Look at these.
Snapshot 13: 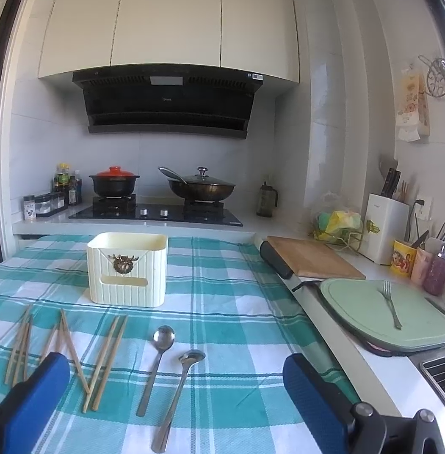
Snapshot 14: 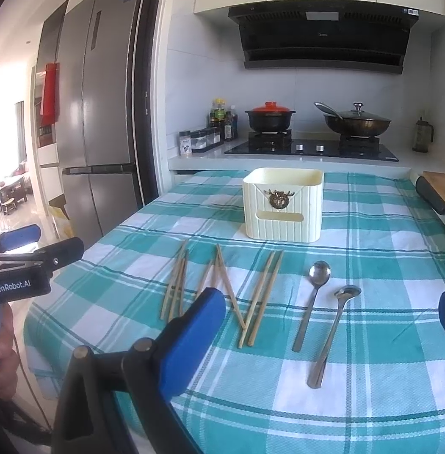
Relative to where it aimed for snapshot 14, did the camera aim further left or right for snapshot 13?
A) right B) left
A) right
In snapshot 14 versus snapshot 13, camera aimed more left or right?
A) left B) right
A) left
